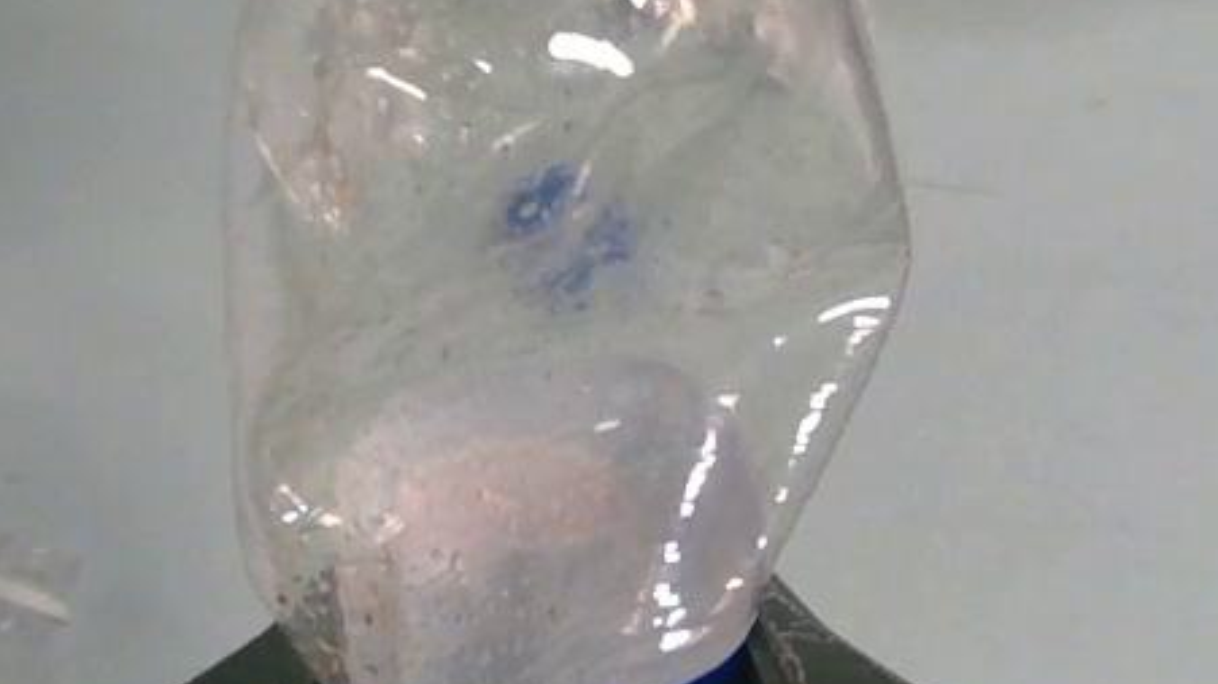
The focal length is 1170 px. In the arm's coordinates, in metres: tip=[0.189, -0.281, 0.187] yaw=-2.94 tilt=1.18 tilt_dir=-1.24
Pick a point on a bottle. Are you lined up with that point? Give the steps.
Bottle: at (544, 601)
Going straight down, the gripper lands at: (561, 559)
Offset right in the picture ≈ 0.016 m
Offset up in the picture ≈ -0.012 m
Picture right, in the arm's axes = (cos(yaw), sin(yaw)) = (cos(-2.94), sin(-2.94)) = (-0.980, -0.200)
Picture up, in the arm's axes = (-sin(yaw), cos(yaw)) = (0.200, -0.980)
Move = offset right * picture right + offset up * picture up = 0.016 * (-0.980, -0.200) + (-0.012) * (0.200, -0.980) = (-0.018, 0.009) m
Target = tip + move = (0.189, -0.281) + (-0.018, 0.009) = (0.171, -0.272) m
Distance to move = sqrt((-0.018)^2 + 0.009^2) = 0.02012 m
Lined up (within 0.02 m)? 0.02012 >= 0.02, so no
